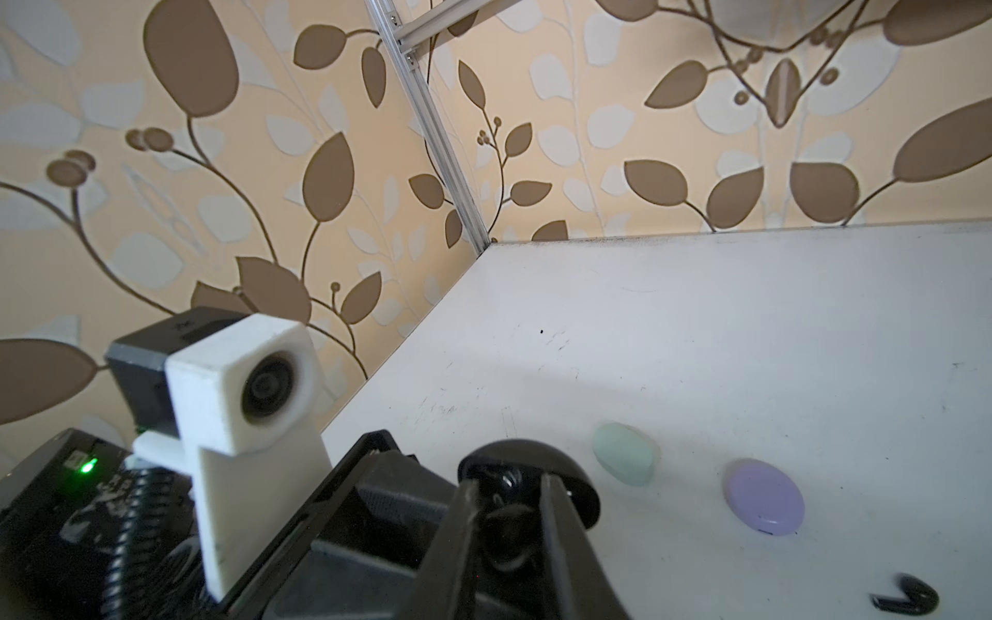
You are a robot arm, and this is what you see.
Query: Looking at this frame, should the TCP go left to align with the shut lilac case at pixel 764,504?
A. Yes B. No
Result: B
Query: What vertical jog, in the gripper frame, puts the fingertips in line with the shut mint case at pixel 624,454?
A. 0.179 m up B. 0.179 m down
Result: B
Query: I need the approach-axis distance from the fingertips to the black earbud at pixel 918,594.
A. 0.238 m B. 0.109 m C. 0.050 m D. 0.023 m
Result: C
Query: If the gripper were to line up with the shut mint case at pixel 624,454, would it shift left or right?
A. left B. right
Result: B
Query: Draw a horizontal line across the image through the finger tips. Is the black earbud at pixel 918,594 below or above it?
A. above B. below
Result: B
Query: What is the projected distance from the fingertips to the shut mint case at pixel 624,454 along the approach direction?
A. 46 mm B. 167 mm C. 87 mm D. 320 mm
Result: B
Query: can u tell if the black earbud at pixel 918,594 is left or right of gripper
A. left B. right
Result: B
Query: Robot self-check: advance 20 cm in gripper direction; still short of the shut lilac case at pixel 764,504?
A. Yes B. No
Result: B
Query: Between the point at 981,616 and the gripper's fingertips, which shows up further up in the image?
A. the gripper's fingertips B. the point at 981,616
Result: A
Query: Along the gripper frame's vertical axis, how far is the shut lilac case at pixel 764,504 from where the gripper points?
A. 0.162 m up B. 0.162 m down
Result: B
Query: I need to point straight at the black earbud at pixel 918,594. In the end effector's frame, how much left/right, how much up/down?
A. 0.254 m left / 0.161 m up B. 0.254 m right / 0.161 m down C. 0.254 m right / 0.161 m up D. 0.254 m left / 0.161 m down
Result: B
